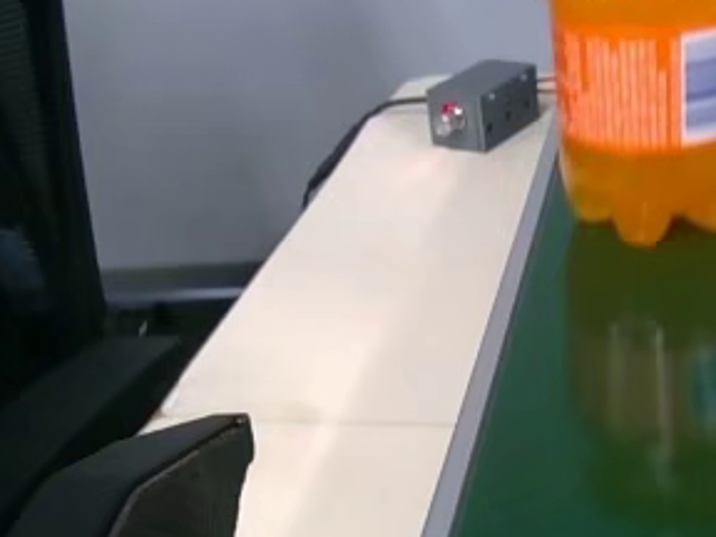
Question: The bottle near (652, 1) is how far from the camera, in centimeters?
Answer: 26.9 cm from the camera.

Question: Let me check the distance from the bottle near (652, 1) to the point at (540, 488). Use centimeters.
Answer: About 14.3 cm.

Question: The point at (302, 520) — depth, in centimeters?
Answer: I'd estimate 33.4 cm.

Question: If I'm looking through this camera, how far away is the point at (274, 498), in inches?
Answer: The camera is 13.7 in from the point at (274, 498).

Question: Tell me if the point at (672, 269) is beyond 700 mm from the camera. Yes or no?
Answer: no

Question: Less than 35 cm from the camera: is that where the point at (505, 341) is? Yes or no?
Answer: yes

